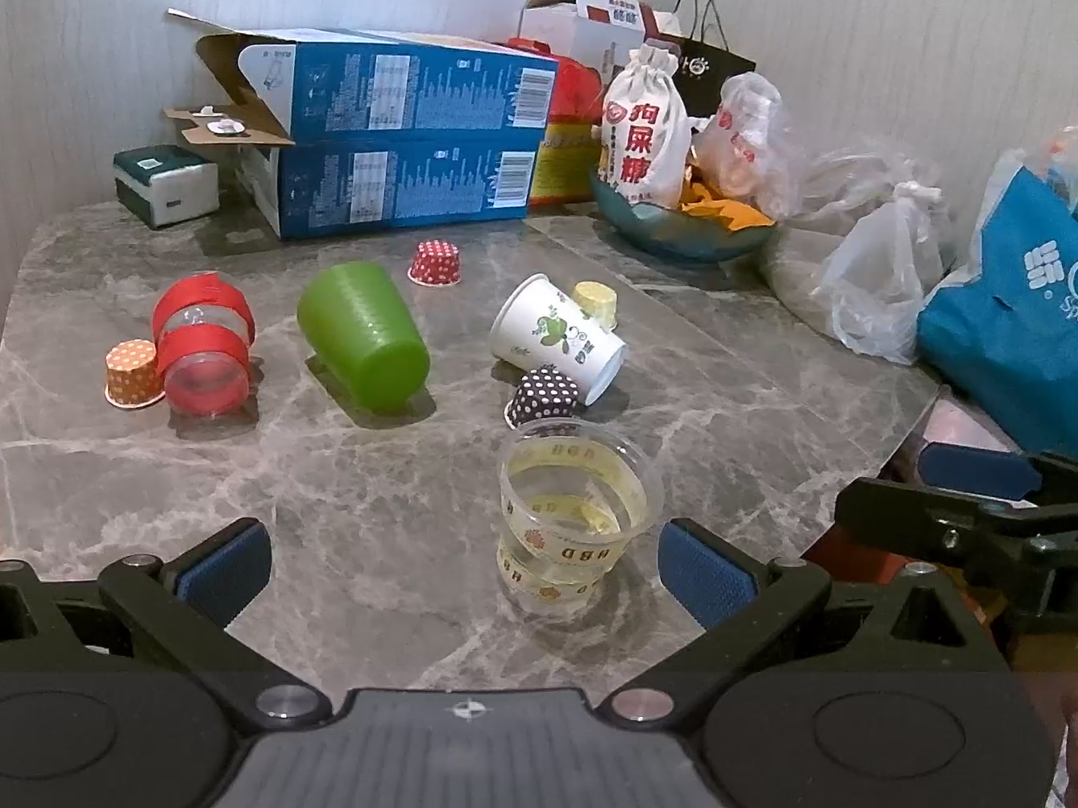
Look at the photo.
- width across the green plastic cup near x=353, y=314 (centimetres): 6
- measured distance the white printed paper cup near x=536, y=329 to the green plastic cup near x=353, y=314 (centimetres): 12
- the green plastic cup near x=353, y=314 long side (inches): 4
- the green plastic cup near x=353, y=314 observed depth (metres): 0.35
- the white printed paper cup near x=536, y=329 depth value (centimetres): 38
